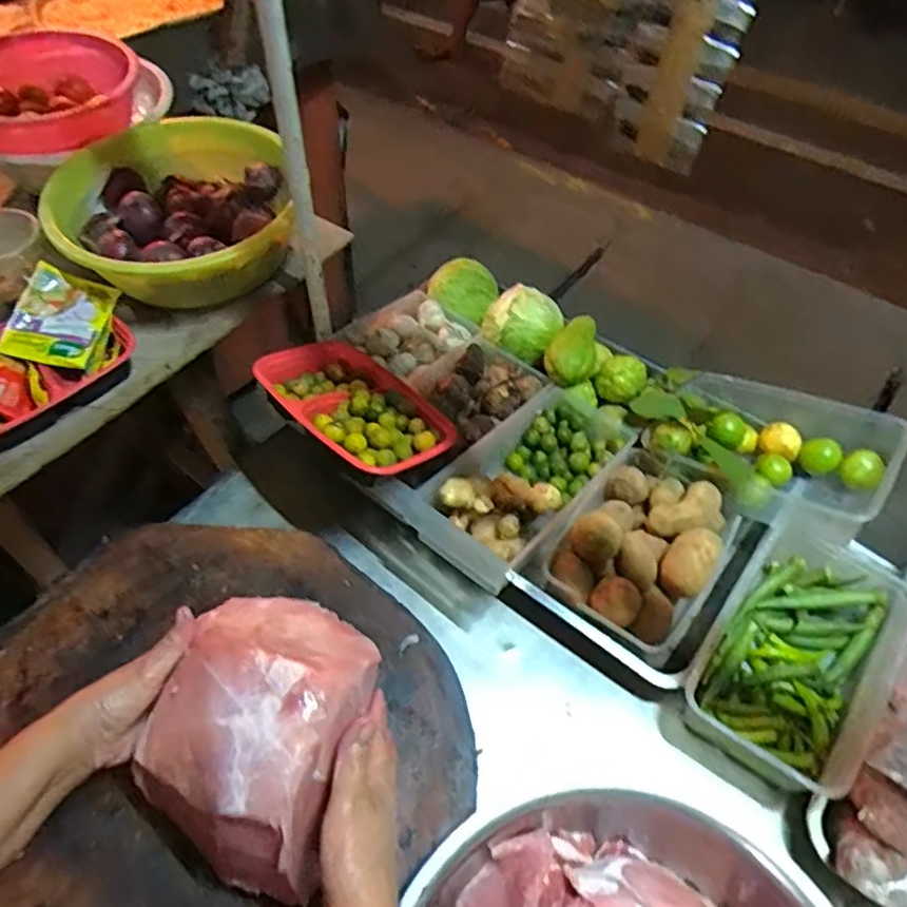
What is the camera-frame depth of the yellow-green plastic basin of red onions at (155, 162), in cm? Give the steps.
Edge pixels: (37, 212), (294, 214)
Real size across the view ≈ 31.0 cm
Apparent size = sqrt((294 - 37)^2 + (214 - 212)^2) = 257 px
Focal length ≈ 680 px
Distance = focal length * real size / apparent size = 680 * 31.0 / 257 = 82.0 cm
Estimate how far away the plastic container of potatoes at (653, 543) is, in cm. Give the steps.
Edge pixels: (703, 469), (598, 621)
Real size across the view ≈ 20.7 cm
Apparent size = sqrt((703 - 598)^2 + (621 - 469)^2) = 185 px
Distance = focal length * real size / apparent size = 680 * 20.7 / 185 = 76.1 cm
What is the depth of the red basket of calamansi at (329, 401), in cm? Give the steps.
Edge pixels: (284, 349), (426, 463)
Real size across the view ≈ 20.1 cm
Apparent size = sqrt((426 - 284)^2 + (463 - 349)^2) = 182 px
Distance = focal length * real size / apparent size = 680 * 20.1 / 182 = 75.1 cm
